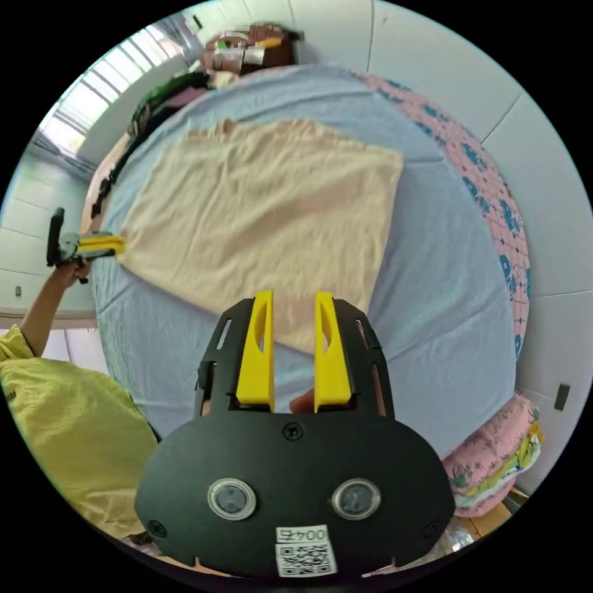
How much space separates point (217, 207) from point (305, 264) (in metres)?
0.166

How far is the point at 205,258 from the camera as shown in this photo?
0.225 meters

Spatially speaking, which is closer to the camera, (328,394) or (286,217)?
(328,394)

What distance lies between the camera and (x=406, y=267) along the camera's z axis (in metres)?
0.199

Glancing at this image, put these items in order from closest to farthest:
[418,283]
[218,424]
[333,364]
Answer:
[218,424] → [333,364] → [418,283]

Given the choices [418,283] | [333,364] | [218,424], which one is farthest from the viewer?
[418,283]

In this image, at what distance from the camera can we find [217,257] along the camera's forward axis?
8.75 inches

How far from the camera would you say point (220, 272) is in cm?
22.1

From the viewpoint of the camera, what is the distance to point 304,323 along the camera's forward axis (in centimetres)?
20.1

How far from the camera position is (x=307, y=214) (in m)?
0.205

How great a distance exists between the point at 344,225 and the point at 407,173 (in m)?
0.164

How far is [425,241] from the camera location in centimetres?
19.6

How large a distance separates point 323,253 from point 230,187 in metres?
0.183

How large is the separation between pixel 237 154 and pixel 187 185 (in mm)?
105

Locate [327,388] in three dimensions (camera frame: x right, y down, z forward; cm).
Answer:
(1.2, 3.5, 6.2)

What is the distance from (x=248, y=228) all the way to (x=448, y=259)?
0.957ft

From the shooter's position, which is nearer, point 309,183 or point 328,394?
point 328,394

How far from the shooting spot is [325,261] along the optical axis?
0.197 metres

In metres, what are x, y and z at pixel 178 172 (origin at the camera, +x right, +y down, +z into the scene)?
(-0.234, -0.250, 0.233)

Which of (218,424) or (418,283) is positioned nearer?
(218,424)

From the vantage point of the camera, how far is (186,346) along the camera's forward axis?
23.4 cm

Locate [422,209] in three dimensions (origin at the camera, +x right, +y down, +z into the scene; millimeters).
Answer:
(187, -136, 196)

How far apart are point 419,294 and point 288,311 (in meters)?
0.174
